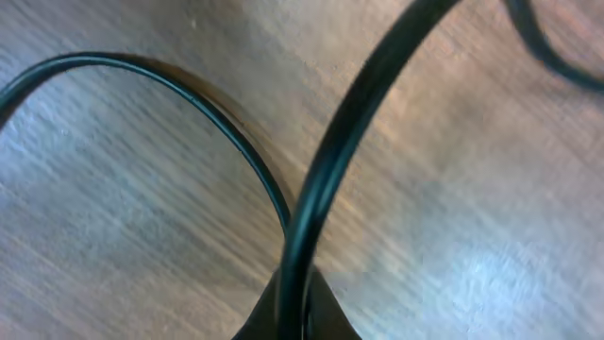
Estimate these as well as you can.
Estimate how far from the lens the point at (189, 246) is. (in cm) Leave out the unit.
9.7
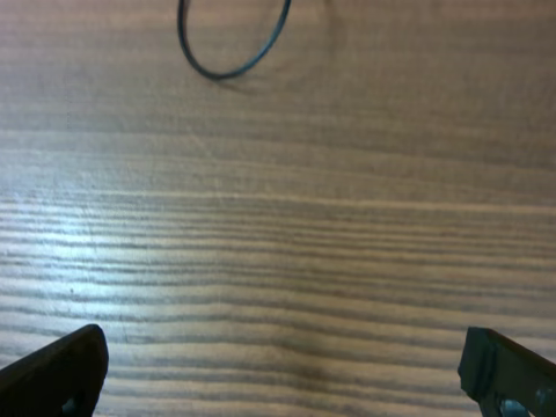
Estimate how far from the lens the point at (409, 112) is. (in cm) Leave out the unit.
19.8
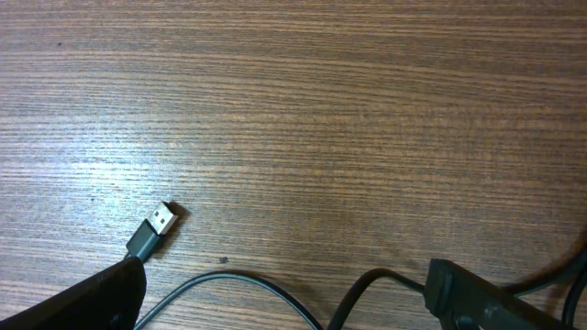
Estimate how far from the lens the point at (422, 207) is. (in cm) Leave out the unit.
13.9
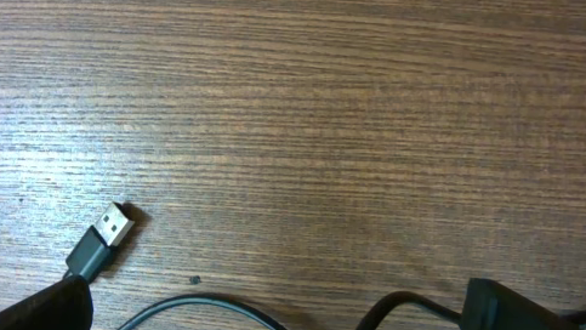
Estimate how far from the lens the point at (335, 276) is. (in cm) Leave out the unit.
14.3
